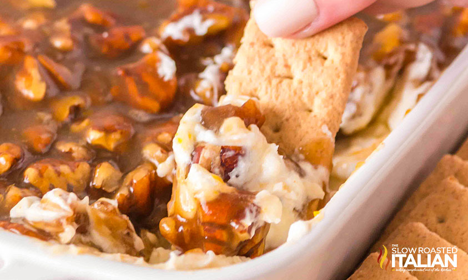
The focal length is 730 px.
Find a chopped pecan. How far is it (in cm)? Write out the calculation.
Position in the image: (218, 227)
Edge pixels: (160, 230), (267, 224)
Apparent span = sqrt((267 - 160)**2 + (230 - 224)**2) = 107 px
Real span ~ 2.7 cm
Depth = focal length * real span / apparent span = 730 * 2.7 / 107 = 18.4 cm
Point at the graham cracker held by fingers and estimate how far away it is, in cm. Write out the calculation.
Position in the image: (300, 84)
Edge pixels: (300, 40), (310, 161)
Apparent span = sqrt((310 - 300)**2 + (161 - 40)**2) = 121 px
Real span ~ 3.5 cm
Depth = focal length * real span / apparent span = 730 * 3.5 / 121 = 21.1 cm
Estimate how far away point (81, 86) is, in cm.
23.7
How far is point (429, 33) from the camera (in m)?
0.28
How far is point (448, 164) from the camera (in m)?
0.24
